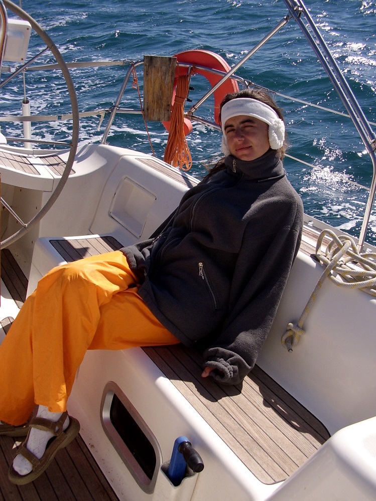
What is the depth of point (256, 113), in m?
1.37
